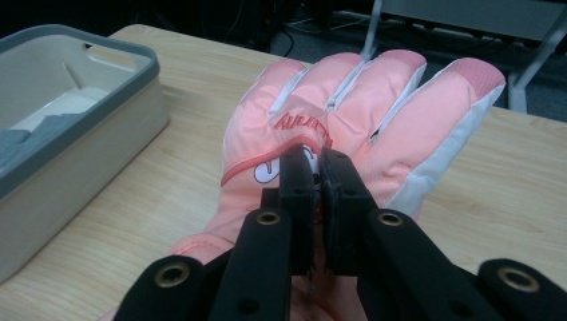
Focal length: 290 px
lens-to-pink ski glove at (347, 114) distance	131 millimeters.
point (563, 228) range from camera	281 millimeters.
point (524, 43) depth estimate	1592 millimeters.
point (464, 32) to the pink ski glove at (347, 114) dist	2097 millimeters.
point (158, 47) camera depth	502 millimeters.
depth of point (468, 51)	1665 millimeters.
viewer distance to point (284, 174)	89 millimeters.
